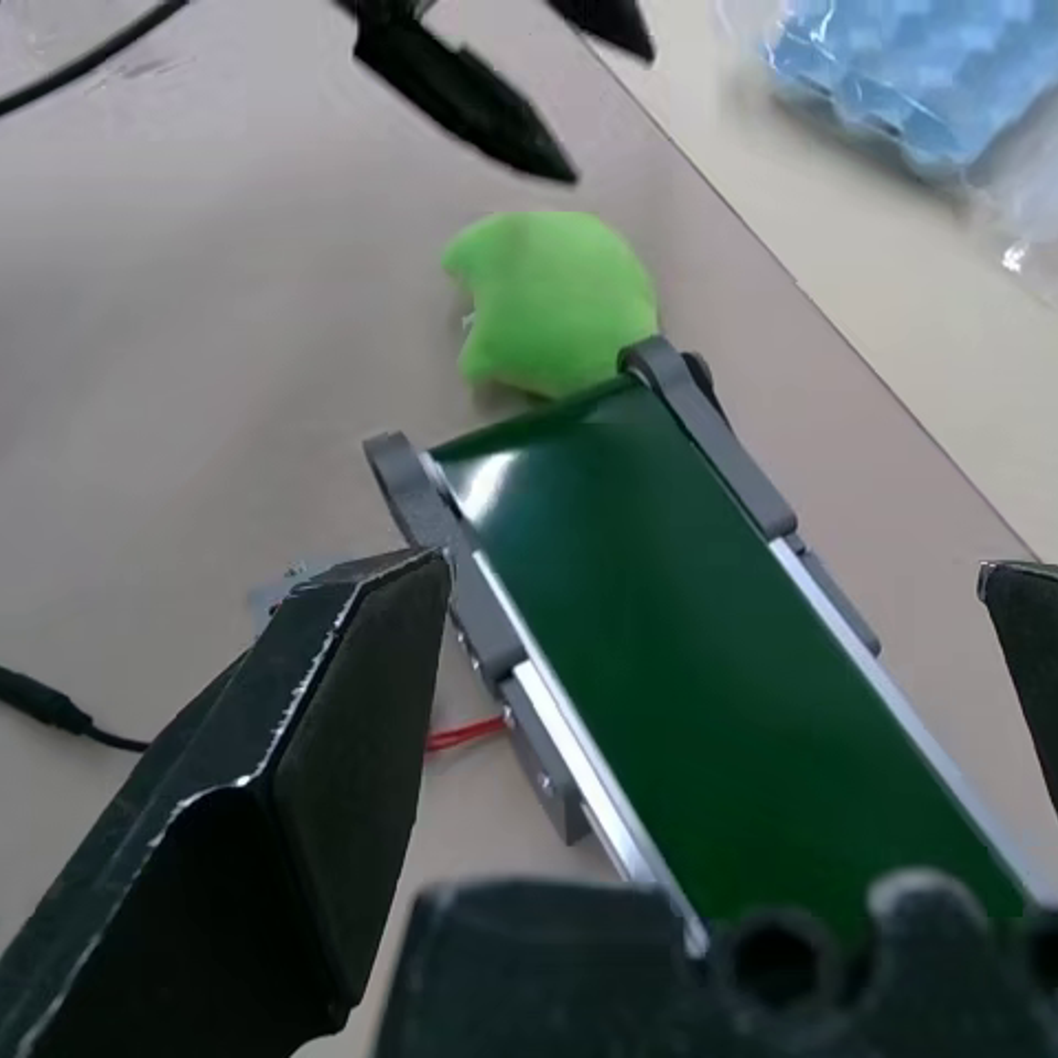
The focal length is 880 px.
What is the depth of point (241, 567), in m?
0.325
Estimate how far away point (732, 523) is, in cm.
27.4
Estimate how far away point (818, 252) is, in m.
0.444
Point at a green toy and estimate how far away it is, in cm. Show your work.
Pixel: (560, 287)
Opposite edges: (474, 315), (650, 284)
Size in the image = √((650 − 474)² + (315 − 284)²) = 179 px
Real size ≈ 7.3 cm
Distance = focal length × real size / size in the image = 880 × 7.3 / 179 = 35.9 cm
